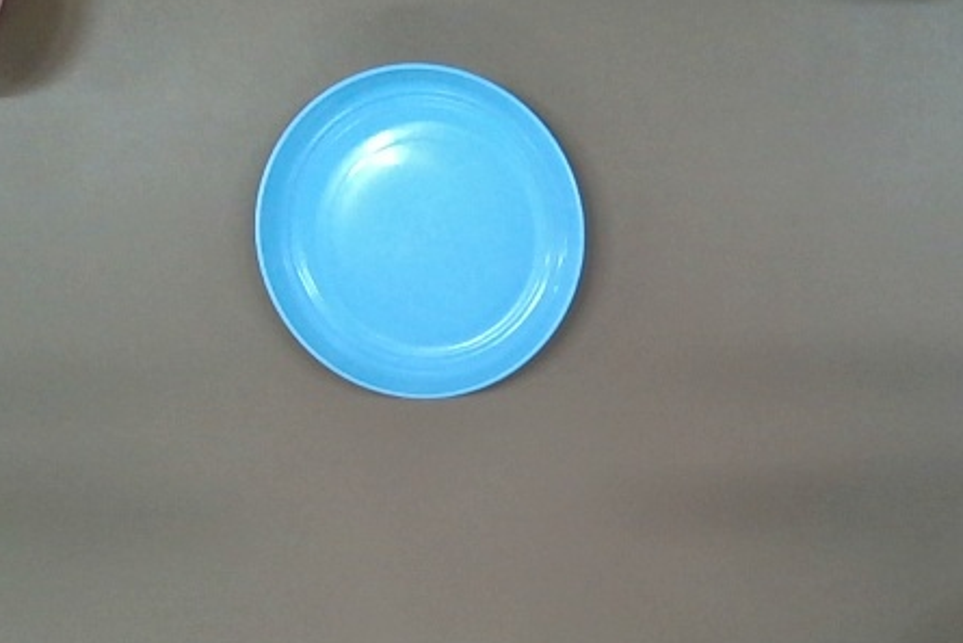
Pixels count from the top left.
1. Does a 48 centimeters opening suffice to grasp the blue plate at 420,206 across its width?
Yes
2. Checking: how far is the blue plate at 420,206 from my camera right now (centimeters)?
51.6 centimeters
